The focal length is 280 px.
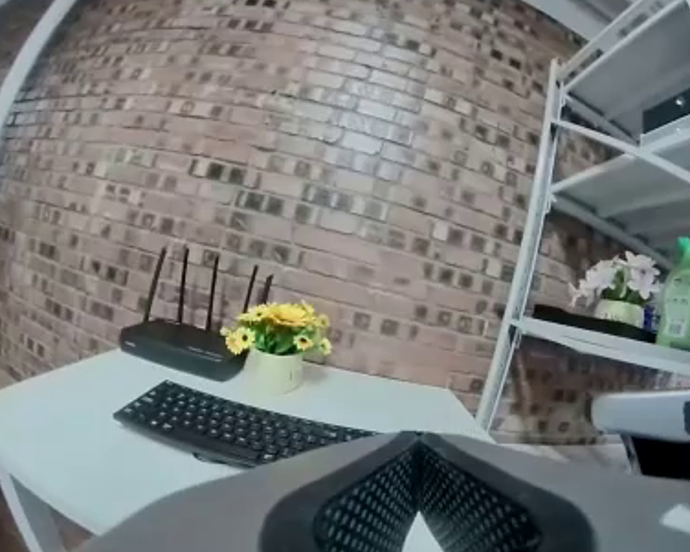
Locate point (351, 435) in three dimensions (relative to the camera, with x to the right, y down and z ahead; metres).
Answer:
(0.001, 0.234, 0.374)

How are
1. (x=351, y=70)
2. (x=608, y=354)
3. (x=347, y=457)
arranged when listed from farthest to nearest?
(x=351, y=70) → (x=608, y=354) → (x=347, y=457)

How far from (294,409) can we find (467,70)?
1.096 m

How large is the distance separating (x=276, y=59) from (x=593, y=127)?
1.155m

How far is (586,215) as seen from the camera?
680mm

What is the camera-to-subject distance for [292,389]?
1.819 feet

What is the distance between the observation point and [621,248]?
2.353 feet

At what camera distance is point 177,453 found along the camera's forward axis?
291 millimetres

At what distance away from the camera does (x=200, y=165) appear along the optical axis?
0.790 metres

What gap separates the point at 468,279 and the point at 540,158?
46.4cm

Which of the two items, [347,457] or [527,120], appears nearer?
[347,457]

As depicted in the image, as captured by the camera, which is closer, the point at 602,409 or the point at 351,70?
the point at 602,409

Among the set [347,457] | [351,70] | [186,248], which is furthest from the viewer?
[351,70]

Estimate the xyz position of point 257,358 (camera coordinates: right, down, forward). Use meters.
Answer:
(-0.171, 0.155, 0.526)

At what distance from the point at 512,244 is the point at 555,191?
215 millimetres

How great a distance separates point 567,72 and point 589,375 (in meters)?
1.118

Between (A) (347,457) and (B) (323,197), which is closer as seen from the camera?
(A) (347,457)

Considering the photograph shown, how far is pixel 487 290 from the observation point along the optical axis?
29.29 inches

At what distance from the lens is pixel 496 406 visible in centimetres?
66.6

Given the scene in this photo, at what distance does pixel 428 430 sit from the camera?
47.5cm

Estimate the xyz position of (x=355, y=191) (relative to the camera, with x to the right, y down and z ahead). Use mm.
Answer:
(23, -236, 768)

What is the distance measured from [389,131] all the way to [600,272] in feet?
2.237

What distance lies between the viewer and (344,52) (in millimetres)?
781
